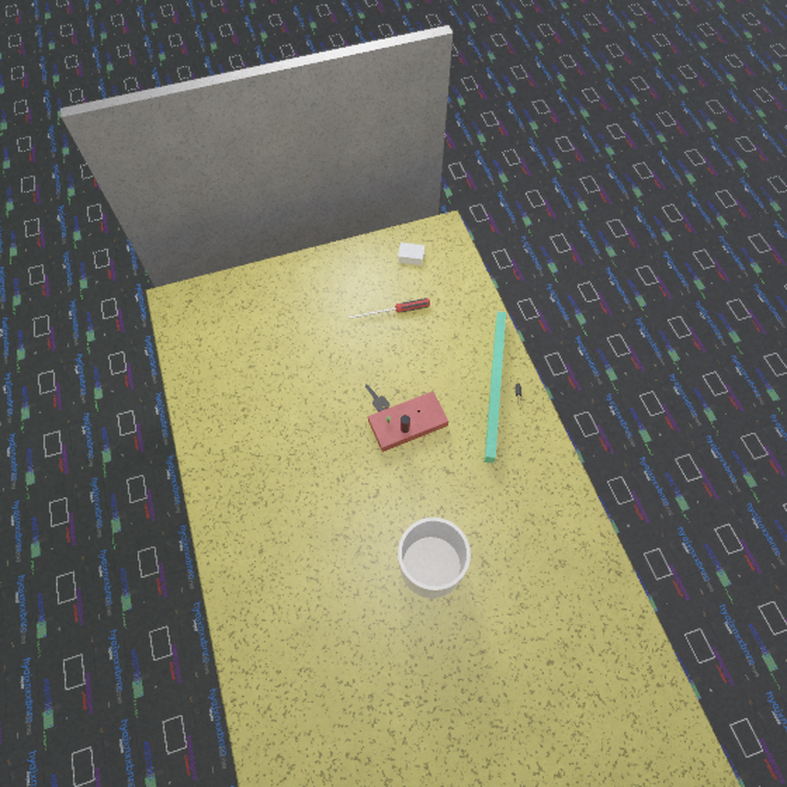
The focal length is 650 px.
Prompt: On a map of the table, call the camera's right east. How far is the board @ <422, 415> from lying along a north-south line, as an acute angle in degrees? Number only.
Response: 67

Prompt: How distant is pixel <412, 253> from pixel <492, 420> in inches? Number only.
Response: 14.0

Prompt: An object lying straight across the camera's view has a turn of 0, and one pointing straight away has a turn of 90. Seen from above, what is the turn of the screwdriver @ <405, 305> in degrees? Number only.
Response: 13

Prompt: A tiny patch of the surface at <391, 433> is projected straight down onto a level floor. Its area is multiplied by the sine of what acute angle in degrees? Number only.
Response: 89

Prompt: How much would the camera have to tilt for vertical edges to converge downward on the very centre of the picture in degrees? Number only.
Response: 27

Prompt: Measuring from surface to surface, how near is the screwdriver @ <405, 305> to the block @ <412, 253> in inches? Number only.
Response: 3.1

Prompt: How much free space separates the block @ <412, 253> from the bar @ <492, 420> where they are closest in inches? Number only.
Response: 6.7

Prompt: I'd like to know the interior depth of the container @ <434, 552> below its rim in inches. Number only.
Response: 3.0

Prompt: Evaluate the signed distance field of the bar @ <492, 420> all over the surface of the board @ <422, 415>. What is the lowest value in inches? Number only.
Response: 2.4

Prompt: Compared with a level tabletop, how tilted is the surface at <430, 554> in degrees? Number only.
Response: 0

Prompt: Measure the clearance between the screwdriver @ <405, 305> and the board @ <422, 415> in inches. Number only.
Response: 6.5

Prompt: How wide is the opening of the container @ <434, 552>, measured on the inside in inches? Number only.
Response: 3.4

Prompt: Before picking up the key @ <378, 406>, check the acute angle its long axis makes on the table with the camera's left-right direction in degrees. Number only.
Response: 55

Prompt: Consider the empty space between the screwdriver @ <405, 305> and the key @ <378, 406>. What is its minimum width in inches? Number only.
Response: 5.0

